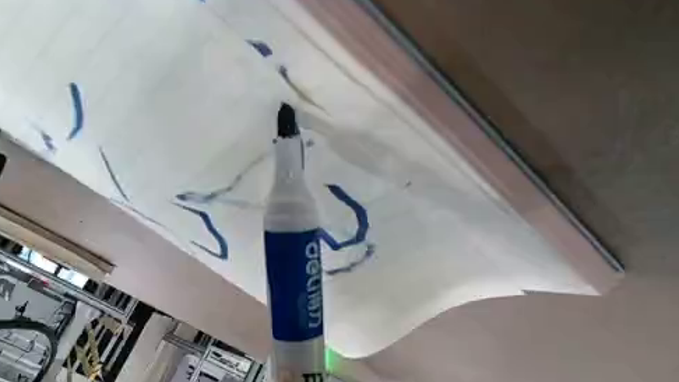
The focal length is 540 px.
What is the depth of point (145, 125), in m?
0.17
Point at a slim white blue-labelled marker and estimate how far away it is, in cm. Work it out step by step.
Pixel: (292, 214)
Endpoints: (272, 334), (323, 331)
Size in pixels = sqrt((323 - 272)^2 + (334 - 331)^2) = 51 px
Actual size: about 1.2 cm
Distance from the camera = focal length * actual size / size in pixels = 540 * 1.2 / 51 = 12.7 cm
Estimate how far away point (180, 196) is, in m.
0.22
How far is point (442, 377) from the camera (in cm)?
43.2
